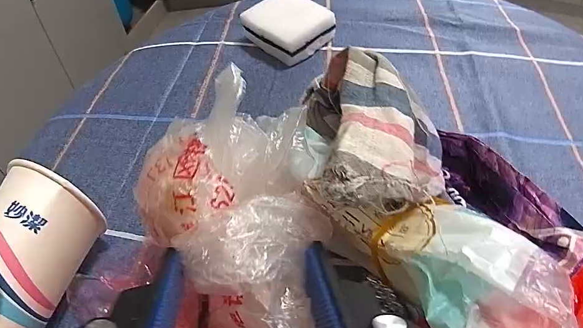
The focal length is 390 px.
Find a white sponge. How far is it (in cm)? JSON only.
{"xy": [288, 30], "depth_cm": 28.0}
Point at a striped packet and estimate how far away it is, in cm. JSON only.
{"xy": [375, 117], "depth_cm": 13.1}
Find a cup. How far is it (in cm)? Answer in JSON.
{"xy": [39, 242], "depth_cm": 14.8}
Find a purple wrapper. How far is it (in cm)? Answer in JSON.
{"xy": [507, 187], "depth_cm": 14.0}
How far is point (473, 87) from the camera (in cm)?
24.1
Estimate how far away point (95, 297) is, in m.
0.18
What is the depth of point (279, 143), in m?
0.14
